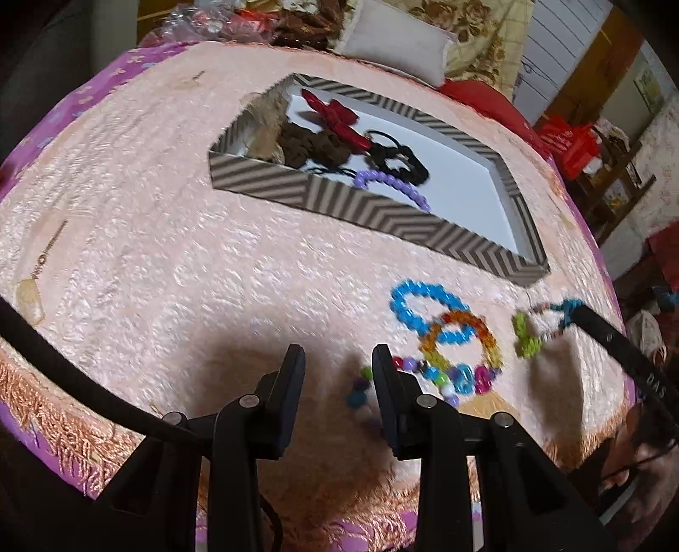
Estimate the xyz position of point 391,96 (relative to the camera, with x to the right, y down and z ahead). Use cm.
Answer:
(9.8, -36.2, 39.7)

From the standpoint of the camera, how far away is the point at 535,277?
213 millimetres

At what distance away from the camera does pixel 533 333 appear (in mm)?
208

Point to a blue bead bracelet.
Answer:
(425,304)

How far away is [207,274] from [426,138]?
1.096 feet

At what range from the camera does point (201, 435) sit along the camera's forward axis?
0.061 meters

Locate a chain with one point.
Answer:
(42, 261)

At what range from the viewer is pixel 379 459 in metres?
0.126

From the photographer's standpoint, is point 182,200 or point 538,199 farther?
point 538,199

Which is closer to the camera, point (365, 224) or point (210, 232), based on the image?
point (210, 232)

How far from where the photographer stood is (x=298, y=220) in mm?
190

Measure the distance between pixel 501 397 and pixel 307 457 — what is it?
0.509ft

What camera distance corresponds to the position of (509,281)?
22.8cm

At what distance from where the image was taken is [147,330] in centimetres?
12.3

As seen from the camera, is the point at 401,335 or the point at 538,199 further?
the point at 538,199

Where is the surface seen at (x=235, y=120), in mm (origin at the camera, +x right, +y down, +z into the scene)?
(-88, -139, 176)

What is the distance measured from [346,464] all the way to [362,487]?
0.019 m

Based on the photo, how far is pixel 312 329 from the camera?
0.506 ft

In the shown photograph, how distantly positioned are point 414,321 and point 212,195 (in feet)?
0.584
